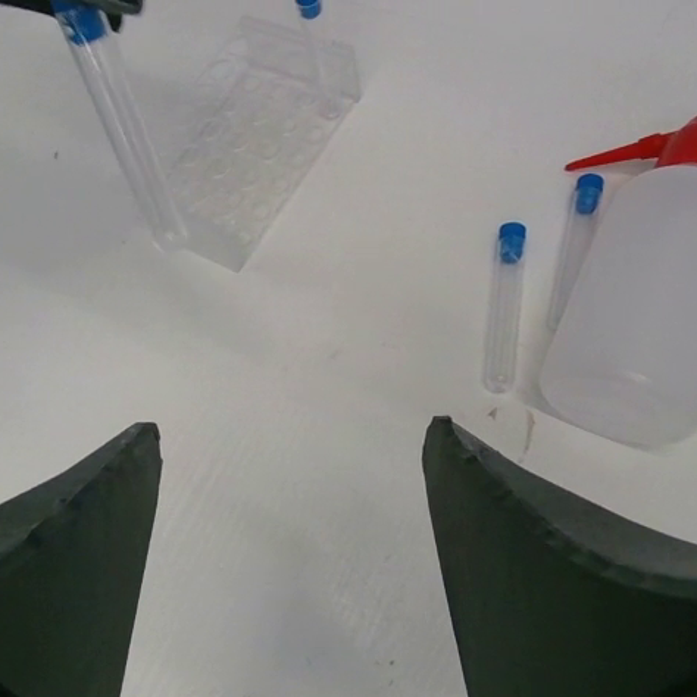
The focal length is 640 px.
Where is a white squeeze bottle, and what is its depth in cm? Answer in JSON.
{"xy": [633, 360], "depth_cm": 22.9}
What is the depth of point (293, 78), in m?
0.382
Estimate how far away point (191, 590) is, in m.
0.275
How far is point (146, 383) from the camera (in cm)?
32.0
